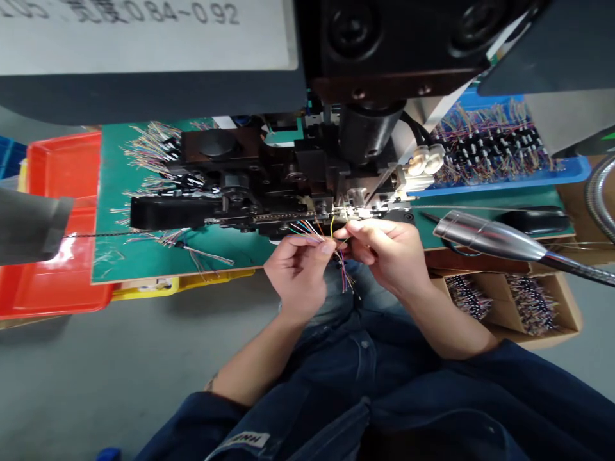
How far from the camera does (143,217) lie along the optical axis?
0.708ft

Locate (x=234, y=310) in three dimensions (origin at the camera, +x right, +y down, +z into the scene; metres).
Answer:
(-0.350, 0.521, 1.023)

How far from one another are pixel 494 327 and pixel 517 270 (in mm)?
694

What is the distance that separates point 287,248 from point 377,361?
10.82 inches

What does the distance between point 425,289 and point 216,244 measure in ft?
1.04

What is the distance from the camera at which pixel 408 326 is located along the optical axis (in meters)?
0.34

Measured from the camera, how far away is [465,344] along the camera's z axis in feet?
0.80

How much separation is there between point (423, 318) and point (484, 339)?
0.346ft

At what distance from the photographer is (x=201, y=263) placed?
348mm

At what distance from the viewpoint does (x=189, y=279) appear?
602 millimetres

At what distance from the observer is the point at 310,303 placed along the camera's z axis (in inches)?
8.96

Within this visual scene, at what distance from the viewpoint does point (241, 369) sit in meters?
0.28

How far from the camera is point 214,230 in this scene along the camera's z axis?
36.1cm

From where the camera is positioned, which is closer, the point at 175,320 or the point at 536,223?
the point at 536,223

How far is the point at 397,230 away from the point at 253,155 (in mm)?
172

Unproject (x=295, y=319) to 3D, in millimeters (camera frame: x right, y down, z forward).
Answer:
(-14, 143, 242)

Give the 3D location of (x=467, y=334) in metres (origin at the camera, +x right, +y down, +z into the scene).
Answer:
(0.213, 0.185, 0.241)

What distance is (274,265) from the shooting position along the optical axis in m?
0.23

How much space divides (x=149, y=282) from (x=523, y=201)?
2.725 ft
